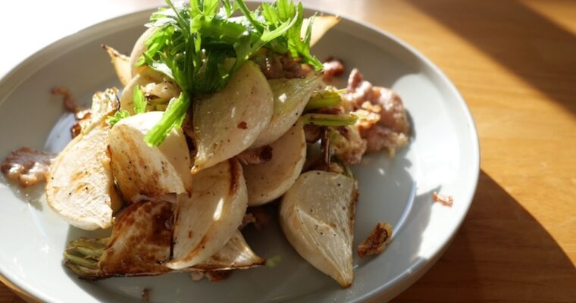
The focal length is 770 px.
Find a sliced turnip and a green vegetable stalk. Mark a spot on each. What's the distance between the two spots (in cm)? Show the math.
Sliced turnip: pixel (86, 174), depth ≈ 31.9 cm
Green vegetable stalk: pixel (329, 120), depth ≈ 34.1 cm
Gap in the image plane ≈ 10.5 cm
Depth gap = 34.1 - 31.9 = 2.2 cm
Distance = √(gap in the image plane² + depth gap²) = √(10.5² + 2.2²) = 10.7 cm
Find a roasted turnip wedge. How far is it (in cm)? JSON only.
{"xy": [146, 248], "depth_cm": 30.3}
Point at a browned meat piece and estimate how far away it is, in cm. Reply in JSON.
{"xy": [378, 114], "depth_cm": 37.4}
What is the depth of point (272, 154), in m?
0.323
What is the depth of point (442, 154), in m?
0.356
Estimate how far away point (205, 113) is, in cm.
30.4
